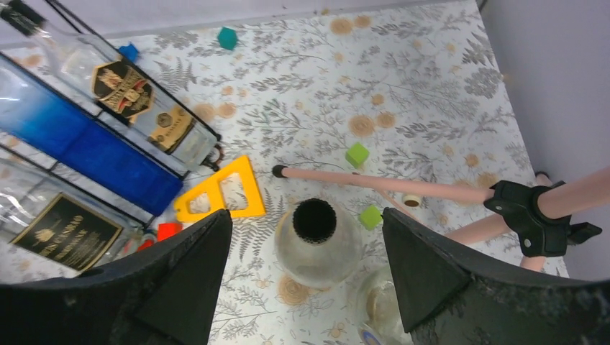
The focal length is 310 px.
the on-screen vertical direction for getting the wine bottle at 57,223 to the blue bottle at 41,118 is up
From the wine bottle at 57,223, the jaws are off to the right as seen in the photo.
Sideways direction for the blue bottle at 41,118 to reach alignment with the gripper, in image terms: right.
